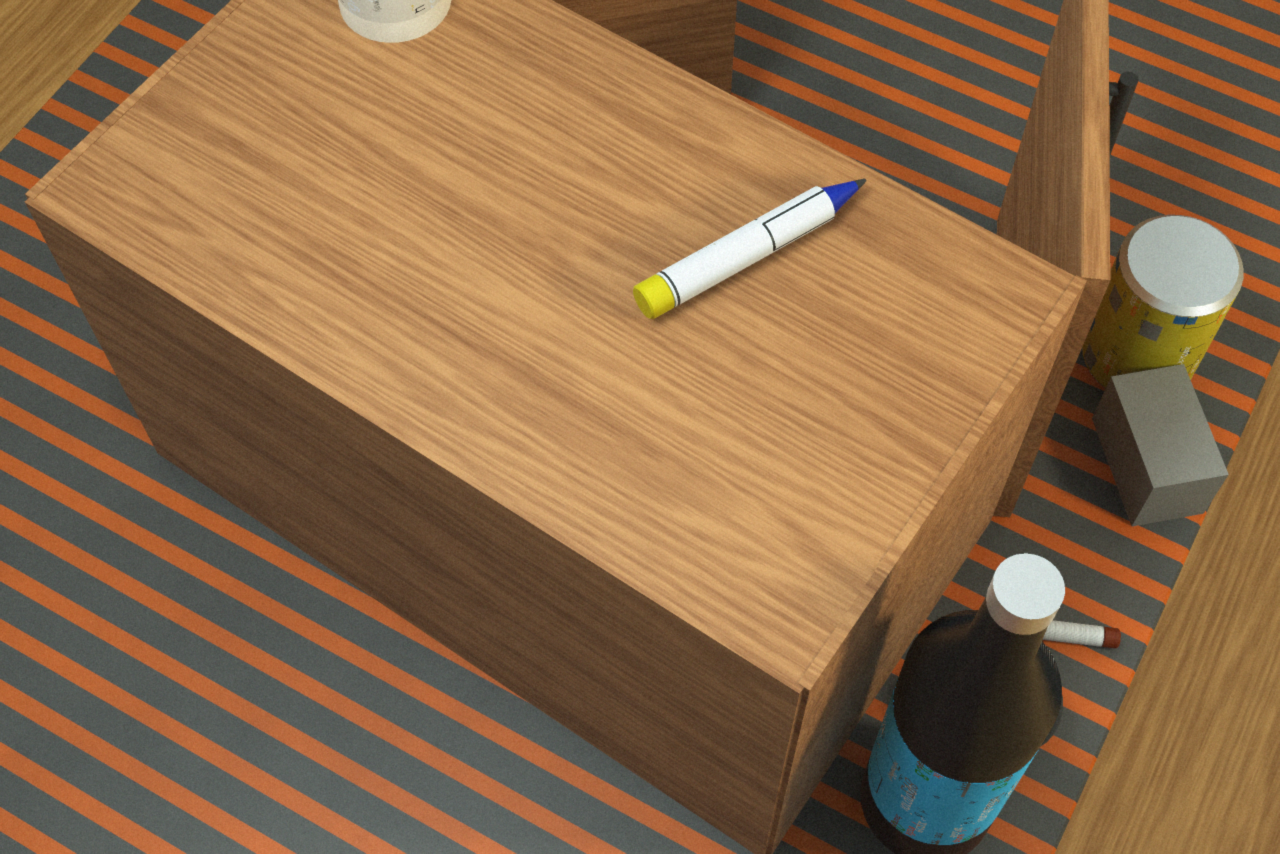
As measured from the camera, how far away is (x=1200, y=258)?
1.032 metres

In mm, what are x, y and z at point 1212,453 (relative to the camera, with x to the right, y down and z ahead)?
(344, 16, 1032)

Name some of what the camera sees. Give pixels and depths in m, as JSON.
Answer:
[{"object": "bottle", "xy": [966, 716], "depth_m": 0.790}, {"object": "can", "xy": [1163, 298], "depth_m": 1.018}]

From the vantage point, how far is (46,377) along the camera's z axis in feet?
3.682

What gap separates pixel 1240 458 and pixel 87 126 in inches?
50.78

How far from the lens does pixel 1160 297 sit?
1.018 metres

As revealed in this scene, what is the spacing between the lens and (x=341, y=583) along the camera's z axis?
3.447ft

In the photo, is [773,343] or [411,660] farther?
[411,660]

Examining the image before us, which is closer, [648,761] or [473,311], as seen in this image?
[473,311]

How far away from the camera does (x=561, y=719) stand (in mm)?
998

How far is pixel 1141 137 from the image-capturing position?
3.986ft

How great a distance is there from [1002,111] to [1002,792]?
552mm

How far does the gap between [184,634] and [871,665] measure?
0.418 meters

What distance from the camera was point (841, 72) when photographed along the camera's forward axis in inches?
49.00

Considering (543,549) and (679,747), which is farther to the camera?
(679,747)

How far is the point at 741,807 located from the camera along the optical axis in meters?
0.915

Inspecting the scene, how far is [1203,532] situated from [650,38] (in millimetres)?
1032

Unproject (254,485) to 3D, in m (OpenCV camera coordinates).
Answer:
(-0.227, 0.034, 1.012)
